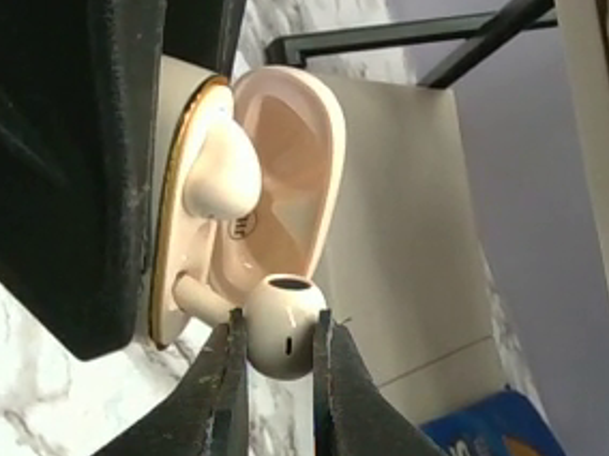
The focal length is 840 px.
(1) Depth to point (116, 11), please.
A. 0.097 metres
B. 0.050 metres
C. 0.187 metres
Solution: A.
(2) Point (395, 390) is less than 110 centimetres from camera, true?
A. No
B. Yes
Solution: B.
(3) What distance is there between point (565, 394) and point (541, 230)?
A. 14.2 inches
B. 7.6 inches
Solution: B.
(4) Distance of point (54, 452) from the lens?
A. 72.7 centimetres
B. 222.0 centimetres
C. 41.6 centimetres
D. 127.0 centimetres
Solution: C.
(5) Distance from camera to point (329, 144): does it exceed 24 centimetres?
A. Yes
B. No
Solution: B.
